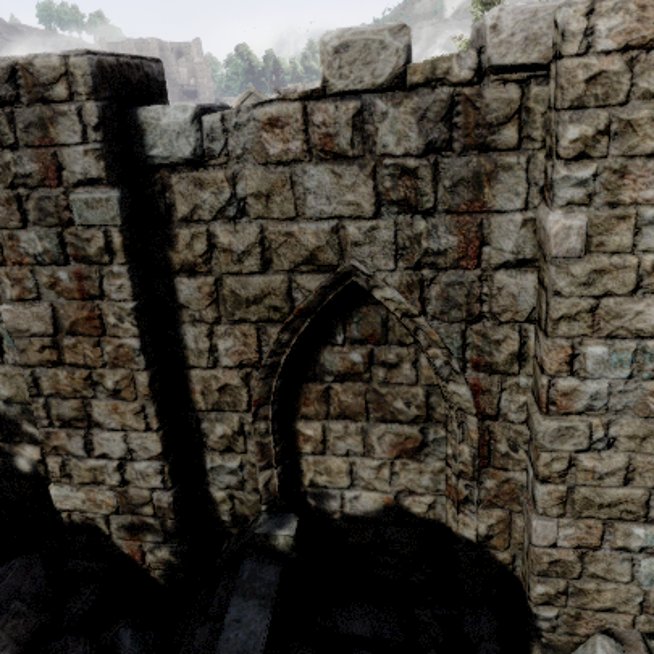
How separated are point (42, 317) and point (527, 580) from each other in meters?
5.02

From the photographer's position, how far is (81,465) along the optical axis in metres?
5.27

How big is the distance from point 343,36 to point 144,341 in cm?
303

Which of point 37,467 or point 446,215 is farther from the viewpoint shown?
point 37,467

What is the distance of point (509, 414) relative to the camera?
4737mm

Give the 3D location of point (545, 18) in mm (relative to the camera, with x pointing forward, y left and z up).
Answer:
(3347, -1496, 2124)

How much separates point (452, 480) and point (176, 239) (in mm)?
3458

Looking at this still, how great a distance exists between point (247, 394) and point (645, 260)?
3.48m

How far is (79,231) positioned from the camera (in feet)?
13.7

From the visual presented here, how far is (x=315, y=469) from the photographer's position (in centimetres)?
566

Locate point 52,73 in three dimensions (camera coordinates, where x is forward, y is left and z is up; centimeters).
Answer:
(365, 209, 193)

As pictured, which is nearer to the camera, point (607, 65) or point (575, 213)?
point (607, 65)

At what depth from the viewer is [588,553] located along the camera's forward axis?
480 cm

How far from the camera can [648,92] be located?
10.5 feet

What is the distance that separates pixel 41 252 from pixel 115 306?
0.78m

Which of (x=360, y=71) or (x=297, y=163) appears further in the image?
(x=297, y=163)

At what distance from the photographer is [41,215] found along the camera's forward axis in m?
4.16

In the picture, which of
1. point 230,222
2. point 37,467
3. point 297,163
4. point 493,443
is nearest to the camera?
point 297,163

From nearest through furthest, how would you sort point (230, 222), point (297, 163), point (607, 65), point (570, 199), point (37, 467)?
point (607, 65), point (570, 199), point (297, 163), point (230, 222), point (37, 467)

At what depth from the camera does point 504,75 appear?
3567mm

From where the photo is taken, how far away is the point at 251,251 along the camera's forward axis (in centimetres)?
442

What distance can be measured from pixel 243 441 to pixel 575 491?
299 centimetres

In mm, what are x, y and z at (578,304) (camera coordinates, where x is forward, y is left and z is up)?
(3871, -1844, 192)
